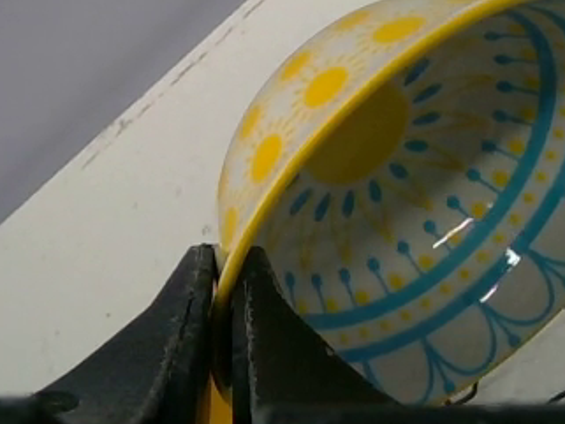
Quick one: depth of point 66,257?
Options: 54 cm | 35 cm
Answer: 54 cm
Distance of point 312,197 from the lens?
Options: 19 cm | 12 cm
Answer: 19 cm
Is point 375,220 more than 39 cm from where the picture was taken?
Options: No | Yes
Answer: No
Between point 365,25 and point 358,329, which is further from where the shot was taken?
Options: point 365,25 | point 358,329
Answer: point 358,329
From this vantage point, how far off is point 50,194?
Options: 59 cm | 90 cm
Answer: 59 cm
